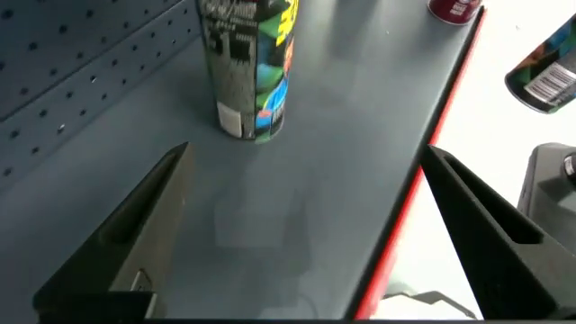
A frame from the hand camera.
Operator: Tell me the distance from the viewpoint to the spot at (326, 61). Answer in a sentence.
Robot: In camera coordinates, the spot at (326, 61) has a depth of 35.9 cm.
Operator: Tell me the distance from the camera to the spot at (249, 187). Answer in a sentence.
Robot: The camera sees the spot at (249, 187) at a depth of 26.6 cm.
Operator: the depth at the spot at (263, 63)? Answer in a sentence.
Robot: The spot at (263, 63) appears at a camera distance of 21.0 cm.
